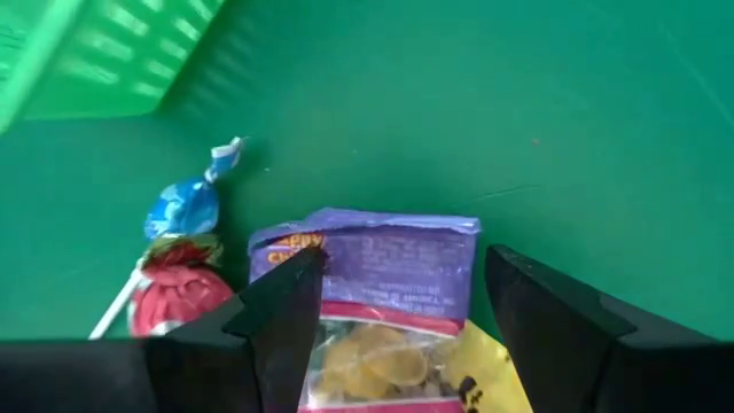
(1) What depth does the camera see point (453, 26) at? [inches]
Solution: Somewhere near 4.6 inches.
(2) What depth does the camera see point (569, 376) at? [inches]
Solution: Somewhere near 2.7 inches.
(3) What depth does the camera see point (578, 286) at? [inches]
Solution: Somewhere near 3.1 inches.
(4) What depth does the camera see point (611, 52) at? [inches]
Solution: Somewhere near 4.5 inches.
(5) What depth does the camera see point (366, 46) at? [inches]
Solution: Somewhere near 4.7 inches.
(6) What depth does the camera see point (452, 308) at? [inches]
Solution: Somewhere near 4.3 inches.
